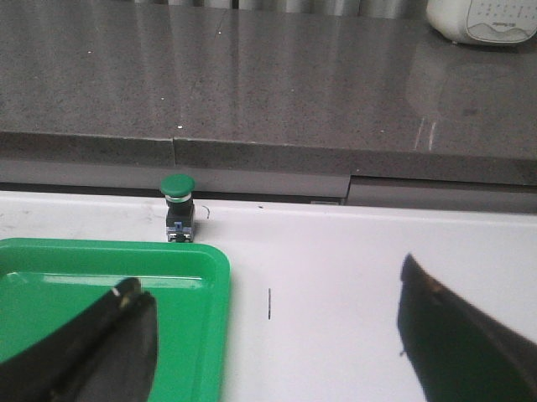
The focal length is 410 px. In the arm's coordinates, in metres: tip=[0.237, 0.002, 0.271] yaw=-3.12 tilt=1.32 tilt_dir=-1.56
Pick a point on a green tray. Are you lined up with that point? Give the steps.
Green tray: at (210, 277)
Spot straight below the gripper: below the picture
Gap right in the picture ≈ -0.060 m
Gap up in the picture ≈ 0.229 m
Picture right, in the arm's axes = (cos(yaw), sin(yaw)) = (cos(-3.12), sin(-3.12)) = (-1.000, -0.022)
Picture up, in the arm's axes = (-sin(yaw), cos(yaw)) = (0.022, -1.000)
Move = gap right * picture right + gap up * picture up = -0.060 * (-1.000, -0.022) + 0.229 * (0.022, -1.000) = (0.065, -0.228) m
Goal = tip + move = (0.237, 0.002) + (0.065, -0.228) = (0.302, -0.226) m
Distance to move = sqrt(0.065^2 + (-0.228)^2) = 0.237 m
Lined up (within 0.02 m)? 0.237 >= 0.02, so no
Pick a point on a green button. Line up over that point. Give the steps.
Green button: at (177, 186)
Spot straight below the gripper: below the picture
Gap right in the picture ≈ -0.099 m
Gap up in the picture ≈ 0.299 m
Picture right, in the arm's axes = (cos(yaw), sin(yaw)) = (cos(-3.12), sin(-3.12)) = (-1.000, -0.022)
Picture up, in the arm's axes = (-sin(yaw), cos(yaw)) = (0.022, -1.000)
Move = gap right * picture right + gap up * picture up = -0.099 * (-1.000, -0.022) + 0.299 * (0.022, -1.000) = (0.106, -0.297) m
Goal = tip + move = (0.237, 0.002) + (0.106, -0.297) = (0.343, -0.295) m
Distance to move = sqrt(0.106^2 + (-0.297)^2) = 0.315 m
Lined up already (within 0.02 m)? 0.315 >= 0.02, so no
